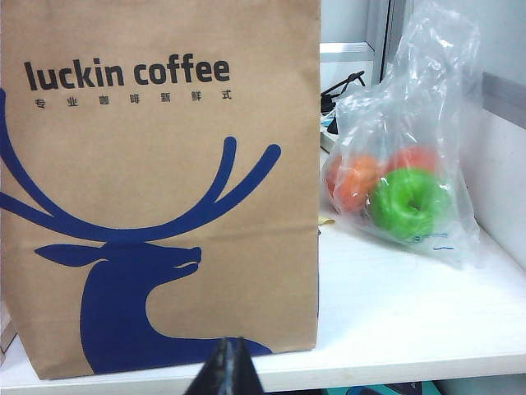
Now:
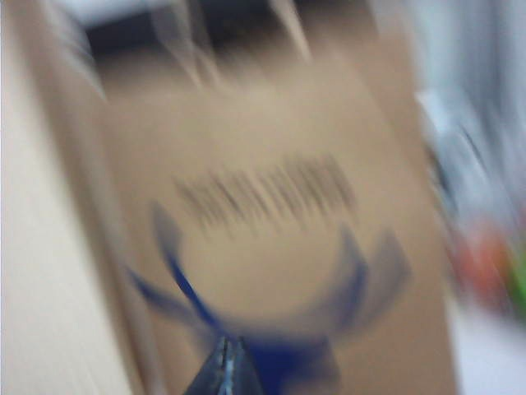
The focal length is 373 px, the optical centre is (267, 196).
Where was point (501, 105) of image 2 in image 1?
[395, 53]
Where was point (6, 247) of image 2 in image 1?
out of view
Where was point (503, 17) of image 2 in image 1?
out of view
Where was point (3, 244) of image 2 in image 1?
out of view
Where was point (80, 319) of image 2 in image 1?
out of view
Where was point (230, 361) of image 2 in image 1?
on the gripper
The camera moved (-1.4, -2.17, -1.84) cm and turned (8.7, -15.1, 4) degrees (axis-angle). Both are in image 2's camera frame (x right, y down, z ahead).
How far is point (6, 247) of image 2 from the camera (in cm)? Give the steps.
In image 1: out of view, so can't triangulate
Depth by eye ≈ 28.6 cm
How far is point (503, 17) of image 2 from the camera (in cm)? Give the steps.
In image 1: out of view, so can't triangulate
Depth by eye ≈ 56.8 cm
